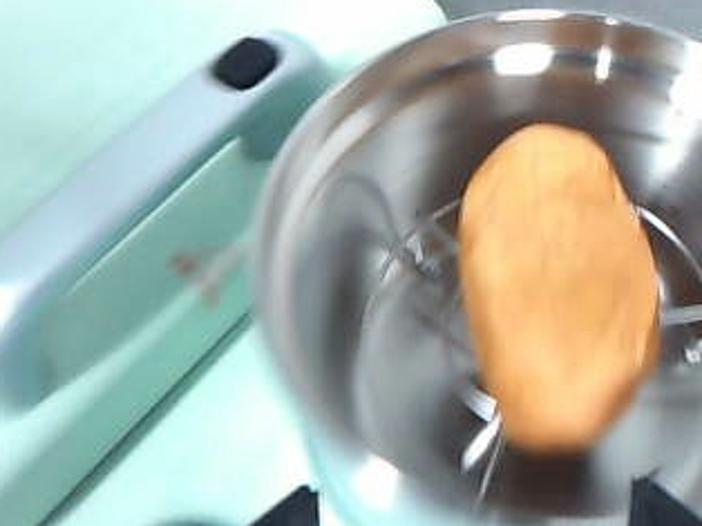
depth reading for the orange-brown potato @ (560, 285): 24.3 centimeters
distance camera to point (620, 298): 24.1 centimeters
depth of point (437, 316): 28.3 centimeters
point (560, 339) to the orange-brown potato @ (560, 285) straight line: 1.4 centimeters
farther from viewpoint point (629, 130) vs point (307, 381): Point (629, 130)
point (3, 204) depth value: 32.8 centimeters
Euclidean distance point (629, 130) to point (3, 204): 19.2 centimeters
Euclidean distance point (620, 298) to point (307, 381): 7.8 centimeters
